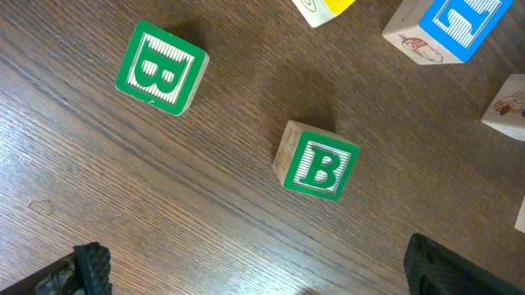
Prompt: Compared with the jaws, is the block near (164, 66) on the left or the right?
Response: left

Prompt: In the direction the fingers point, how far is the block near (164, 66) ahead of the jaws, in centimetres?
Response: 5.1

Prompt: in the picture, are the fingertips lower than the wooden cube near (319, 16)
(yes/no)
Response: Yes.

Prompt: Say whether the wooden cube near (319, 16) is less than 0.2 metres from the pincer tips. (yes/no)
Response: Yes.

